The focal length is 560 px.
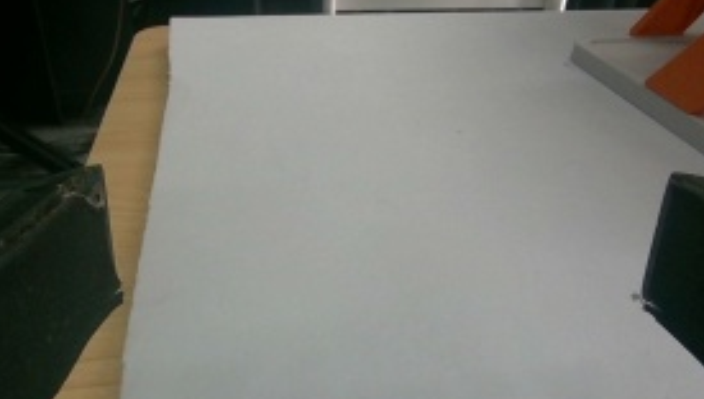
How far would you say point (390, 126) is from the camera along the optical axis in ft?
0.93

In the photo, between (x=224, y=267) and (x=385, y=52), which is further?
(x=385, y=52)

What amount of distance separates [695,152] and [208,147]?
0.765 feet

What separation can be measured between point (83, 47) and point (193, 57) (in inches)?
49.80

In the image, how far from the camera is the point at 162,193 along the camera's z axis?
0.741ft

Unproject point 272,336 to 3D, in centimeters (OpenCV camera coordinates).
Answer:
(-2.4, 4.1, 16.8)

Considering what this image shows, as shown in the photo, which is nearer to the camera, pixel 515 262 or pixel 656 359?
pixel 656 359

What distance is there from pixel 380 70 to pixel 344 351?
0.22m

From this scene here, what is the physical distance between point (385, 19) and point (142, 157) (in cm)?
23.4

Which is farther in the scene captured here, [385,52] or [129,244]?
[385,52]

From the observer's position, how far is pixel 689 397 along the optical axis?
0.16 m

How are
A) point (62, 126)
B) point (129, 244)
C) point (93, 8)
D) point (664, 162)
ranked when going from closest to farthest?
point (129, 244), point (664, 162), point (93, 8), point (62, 126)

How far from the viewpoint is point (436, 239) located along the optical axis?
0.21m

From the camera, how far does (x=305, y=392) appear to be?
6.00 inches

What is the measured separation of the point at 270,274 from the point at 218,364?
0.04 m

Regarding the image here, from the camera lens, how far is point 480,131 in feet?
0.92

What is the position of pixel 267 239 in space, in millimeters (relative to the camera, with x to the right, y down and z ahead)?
(-31, 14, 204)

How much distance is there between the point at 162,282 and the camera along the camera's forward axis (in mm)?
183

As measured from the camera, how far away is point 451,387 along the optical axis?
0.16 metres

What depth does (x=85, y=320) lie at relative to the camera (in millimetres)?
82

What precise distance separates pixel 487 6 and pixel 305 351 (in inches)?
82.98

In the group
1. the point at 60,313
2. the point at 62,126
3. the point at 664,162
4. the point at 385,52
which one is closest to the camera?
the point at 60,313

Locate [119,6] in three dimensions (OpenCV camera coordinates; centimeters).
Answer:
(-60.8, -50.4, 138.8)
